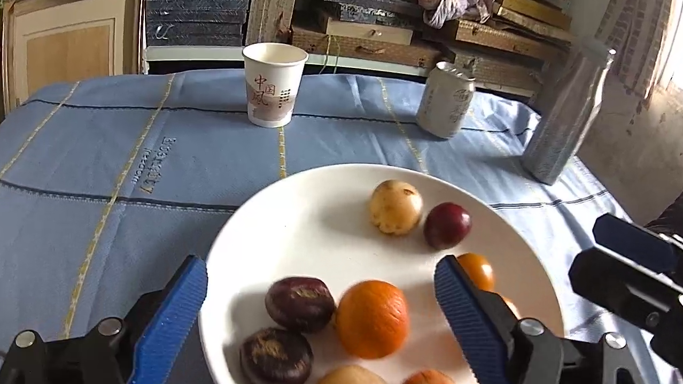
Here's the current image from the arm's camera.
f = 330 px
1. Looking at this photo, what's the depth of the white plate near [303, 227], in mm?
250 mm
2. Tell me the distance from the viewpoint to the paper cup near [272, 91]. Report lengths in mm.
345 mm
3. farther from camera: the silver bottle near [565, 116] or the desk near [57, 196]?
the silver bottle
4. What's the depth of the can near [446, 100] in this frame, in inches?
15.2 in
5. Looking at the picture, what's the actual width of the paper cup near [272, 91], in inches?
2.4 in
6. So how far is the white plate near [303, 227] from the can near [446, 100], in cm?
25.8 cm
